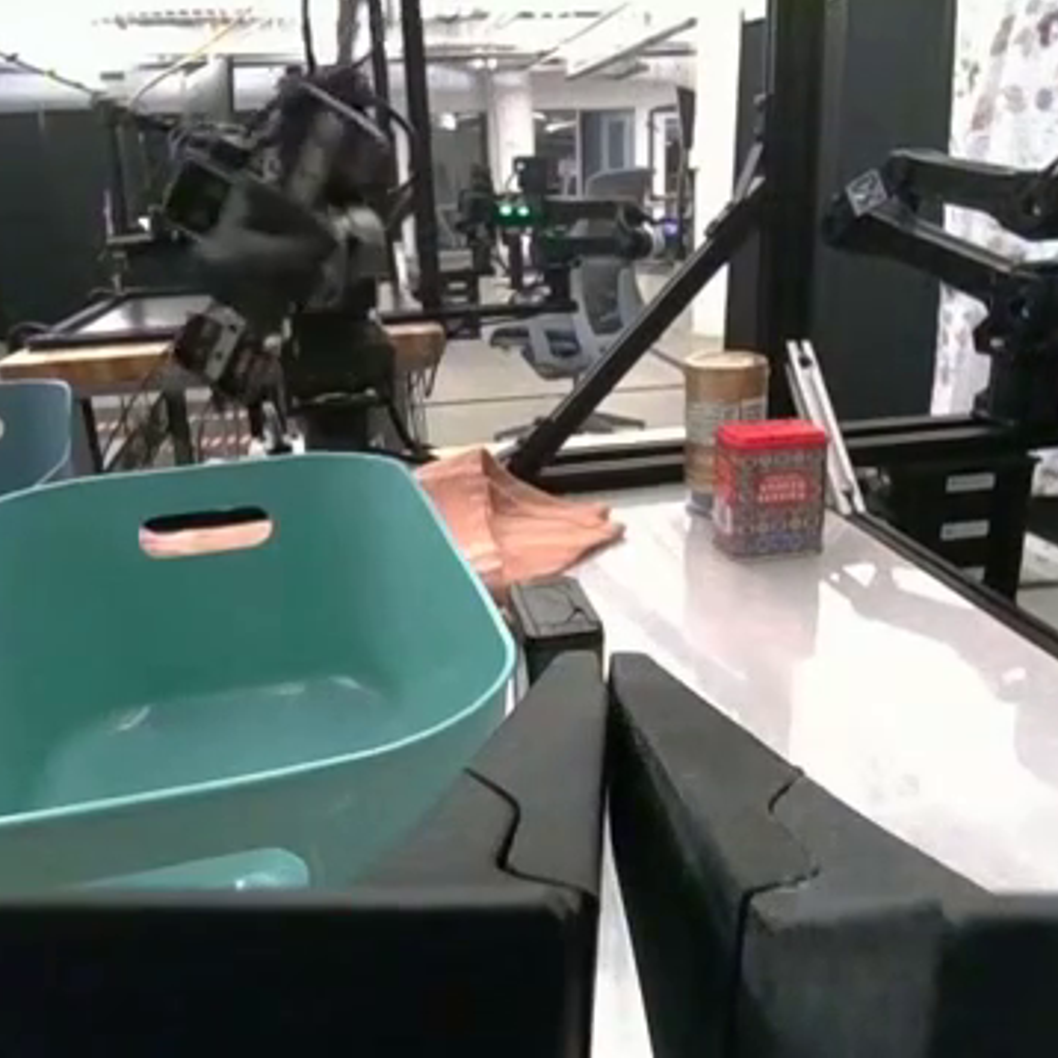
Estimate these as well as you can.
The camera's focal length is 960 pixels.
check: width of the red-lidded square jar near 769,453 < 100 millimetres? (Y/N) Y.
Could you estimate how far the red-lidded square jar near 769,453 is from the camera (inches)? 24.1 inches.
